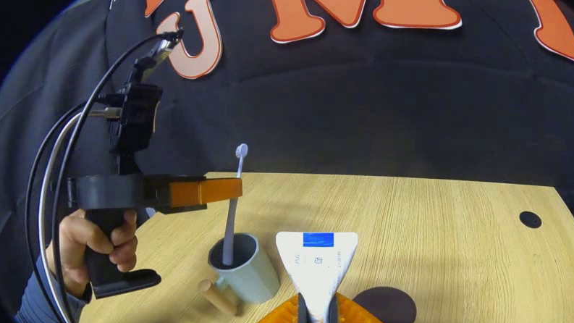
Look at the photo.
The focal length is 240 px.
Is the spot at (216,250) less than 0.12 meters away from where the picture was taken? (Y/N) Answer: N
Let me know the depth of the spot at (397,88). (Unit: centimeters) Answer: Approximately 38.4 centimeters
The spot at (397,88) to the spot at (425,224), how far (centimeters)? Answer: Approximately 28.5 centimeters
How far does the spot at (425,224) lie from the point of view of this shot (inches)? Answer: Approximately 12.6 inches
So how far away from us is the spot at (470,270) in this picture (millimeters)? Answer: Approximately 201 millimeters
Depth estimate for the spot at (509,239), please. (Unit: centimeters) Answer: Approximately 21.5 centimeters
